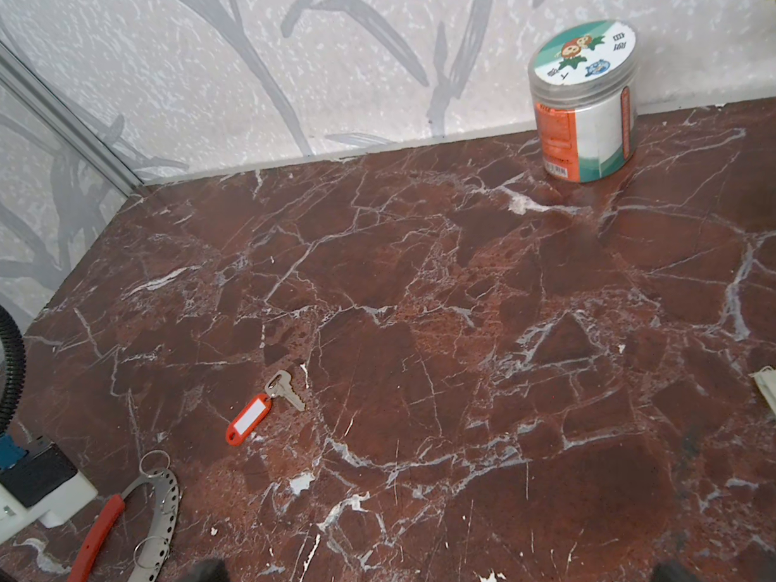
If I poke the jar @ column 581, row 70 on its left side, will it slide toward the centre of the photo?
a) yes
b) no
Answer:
b
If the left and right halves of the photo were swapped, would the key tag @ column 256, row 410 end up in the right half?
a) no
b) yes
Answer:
b
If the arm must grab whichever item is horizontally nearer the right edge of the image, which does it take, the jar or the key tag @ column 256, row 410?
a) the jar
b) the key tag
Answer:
a
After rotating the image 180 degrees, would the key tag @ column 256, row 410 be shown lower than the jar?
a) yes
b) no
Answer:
b
